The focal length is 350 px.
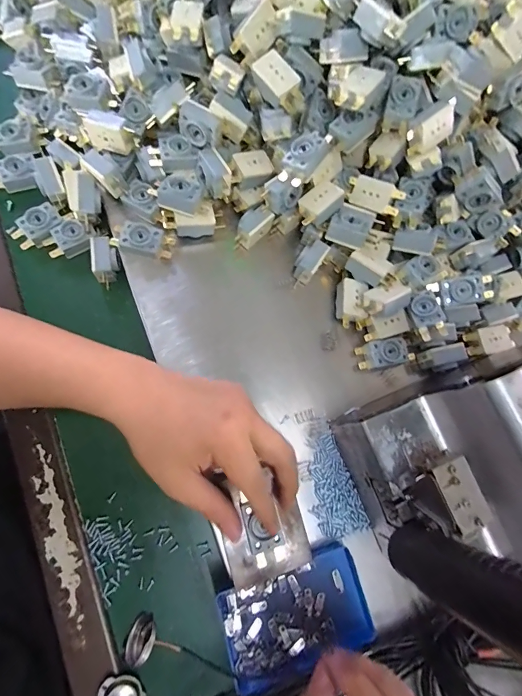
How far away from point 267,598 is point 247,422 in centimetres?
15.7

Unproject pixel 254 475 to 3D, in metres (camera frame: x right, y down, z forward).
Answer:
(-0.004, 0.087, 0.242)

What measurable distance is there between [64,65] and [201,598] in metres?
0.537

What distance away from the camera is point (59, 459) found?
313 millimetres

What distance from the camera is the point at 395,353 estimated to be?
338 mm

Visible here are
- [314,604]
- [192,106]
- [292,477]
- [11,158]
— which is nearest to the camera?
[292,477]

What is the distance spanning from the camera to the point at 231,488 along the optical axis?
0.920 feet

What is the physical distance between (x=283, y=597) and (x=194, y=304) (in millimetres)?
264

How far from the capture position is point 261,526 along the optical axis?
26.8 cm

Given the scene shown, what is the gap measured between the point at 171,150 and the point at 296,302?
18.7 cm

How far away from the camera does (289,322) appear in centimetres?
36.4

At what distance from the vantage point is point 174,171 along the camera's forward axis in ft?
1.129

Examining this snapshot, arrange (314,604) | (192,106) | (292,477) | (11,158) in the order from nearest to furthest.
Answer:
(292,477) → (314,604) → (192,106) → (11,158)

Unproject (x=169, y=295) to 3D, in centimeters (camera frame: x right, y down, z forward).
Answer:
(-8.8, -5.0, 33.9)

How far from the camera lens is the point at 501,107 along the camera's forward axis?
1.105 feet

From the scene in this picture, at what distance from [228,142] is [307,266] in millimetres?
147

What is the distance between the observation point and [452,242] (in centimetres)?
35.3

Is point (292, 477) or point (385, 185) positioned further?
point (385, 185)

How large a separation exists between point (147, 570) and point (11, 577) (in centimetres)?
11.0

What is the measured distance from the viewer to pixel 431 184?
0.370m

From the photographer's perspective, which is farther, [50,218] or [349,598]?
[50,218]

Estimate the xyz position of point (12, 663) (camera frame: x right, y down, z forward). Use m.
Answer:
(-0.191, 0.242, 0.271)
